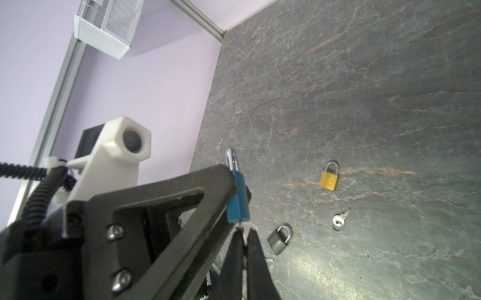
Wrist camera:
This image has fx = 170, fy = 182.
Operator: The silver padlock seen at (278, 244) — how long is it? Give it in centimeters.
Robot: 5 cm
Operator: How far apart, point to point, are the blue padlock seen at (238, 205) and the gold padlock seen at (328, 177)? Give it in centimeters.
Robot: 24 cm
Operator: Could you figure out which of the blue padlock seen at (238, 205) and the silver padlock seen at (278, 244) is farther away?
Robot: the silver padlock
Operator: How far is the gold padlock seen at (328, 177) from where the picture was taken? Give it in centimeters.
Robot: 28 cm
